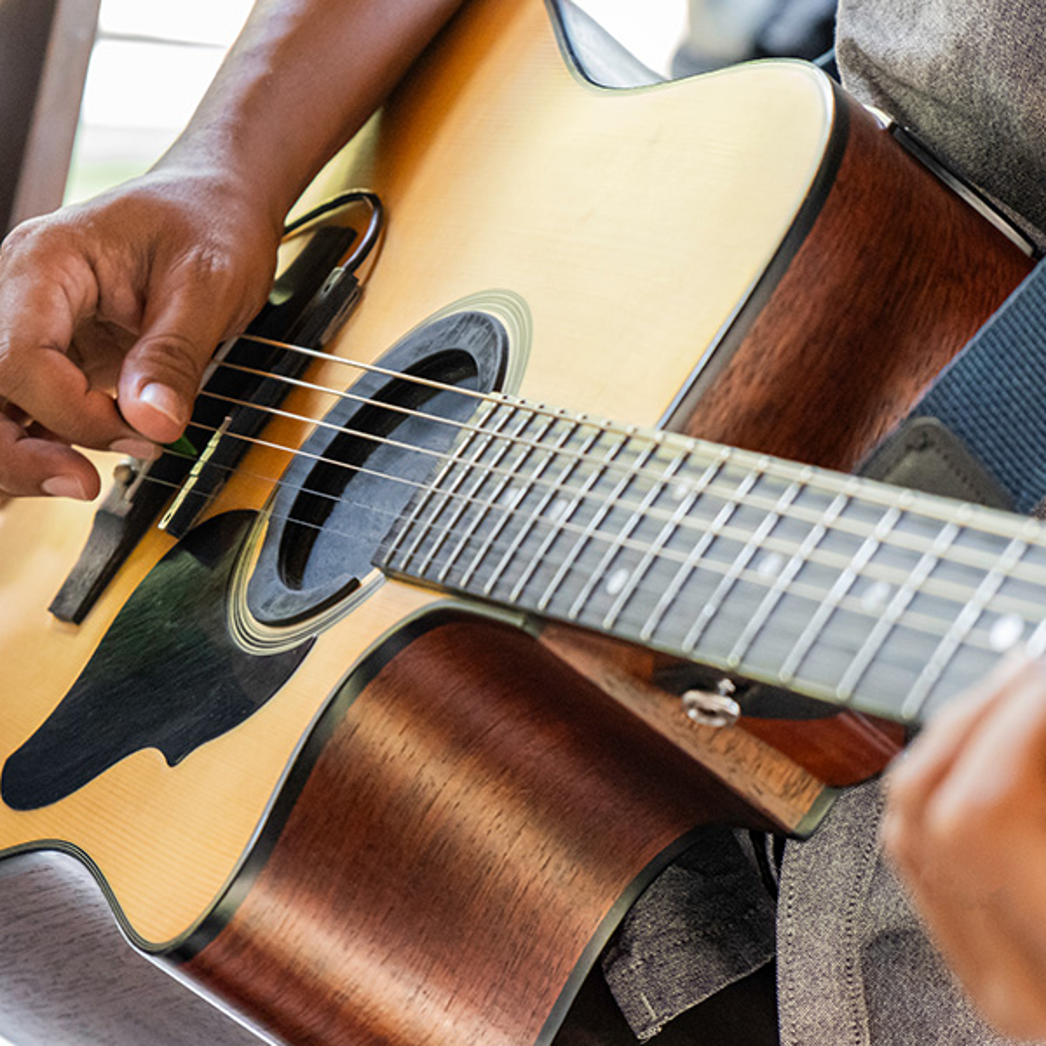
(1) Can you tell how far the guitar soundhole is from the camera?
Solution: 46.1 centimeters.
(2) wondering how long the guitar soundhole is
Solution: Roughly 10.2 centimeters at its longest.
